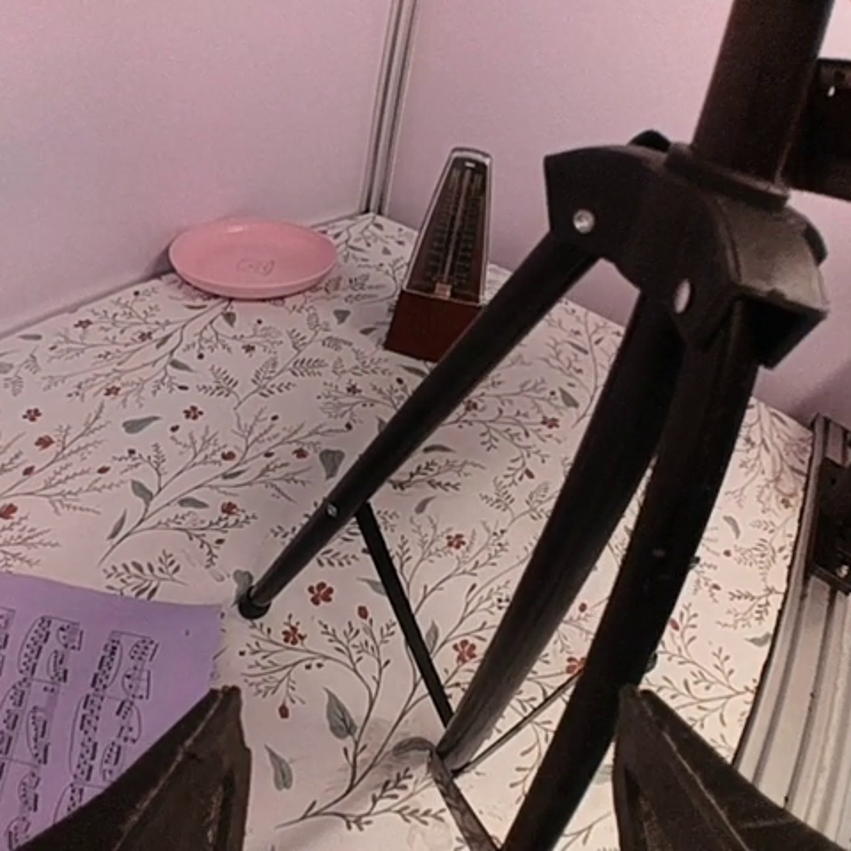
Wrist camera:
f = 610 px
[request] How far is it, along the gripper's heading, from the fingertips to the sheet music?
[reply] 107 millimeters or so.
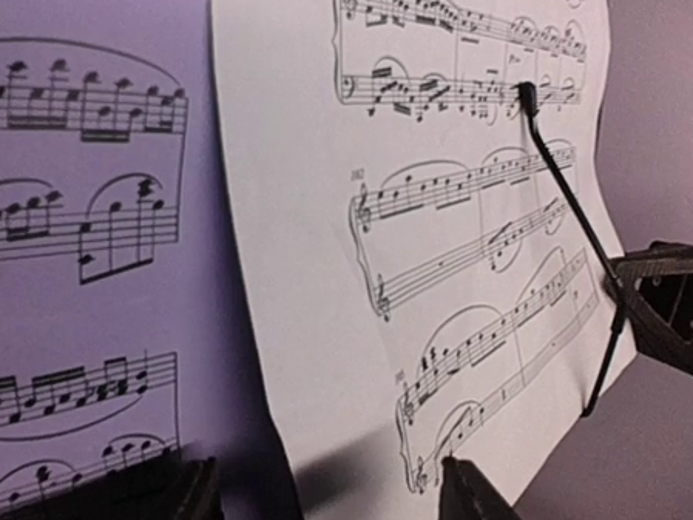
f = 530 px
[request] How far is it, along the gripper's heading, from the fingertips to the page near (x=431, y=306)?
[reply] 51 millimeters or so.
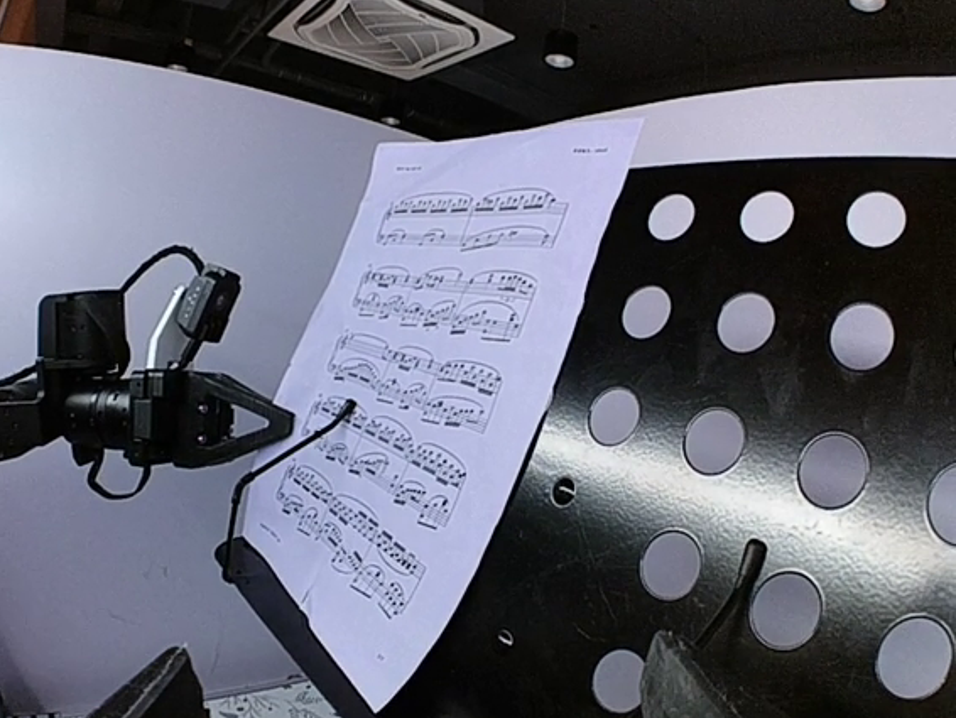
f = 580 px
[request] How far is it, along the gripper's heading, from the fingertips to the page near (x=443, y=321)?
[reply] 223 millimeters or so.
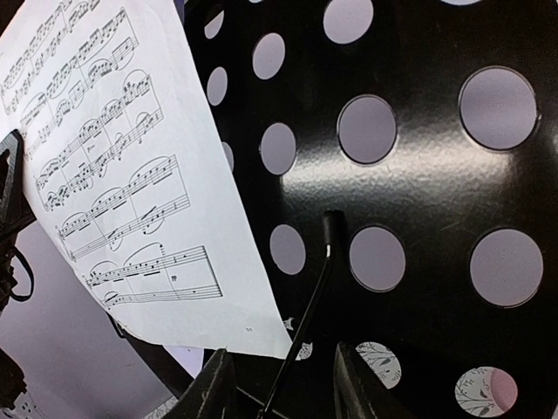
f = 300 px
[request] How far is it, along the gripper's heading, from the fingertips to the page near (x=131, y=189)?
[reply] 78 millimeters or so.
